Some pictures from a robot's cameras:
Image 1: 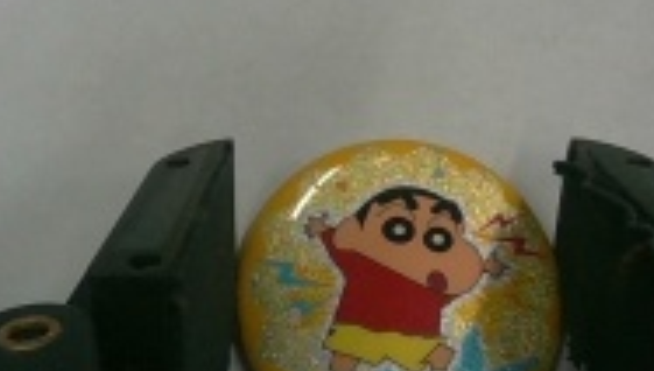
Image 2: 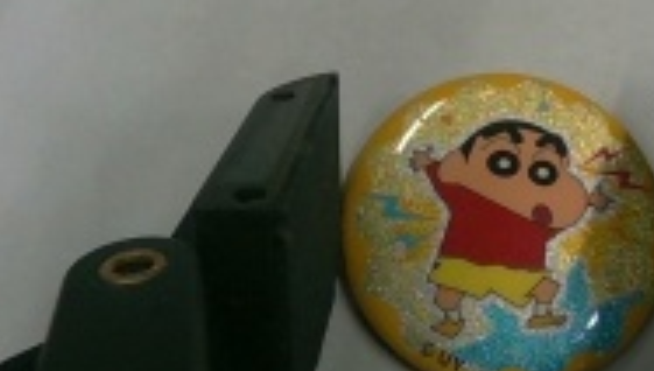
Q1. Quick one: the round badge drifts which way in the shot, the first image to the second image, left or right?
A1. right

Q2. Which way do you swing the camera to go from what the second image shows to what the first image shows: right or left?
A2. right

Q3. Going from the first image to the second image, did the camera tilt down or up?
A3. down

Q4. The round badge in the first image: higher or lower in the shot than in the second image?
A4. lower

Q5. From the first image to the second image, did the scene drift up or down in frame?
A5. up

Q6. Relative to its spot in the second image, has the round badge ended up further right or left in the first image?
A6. left

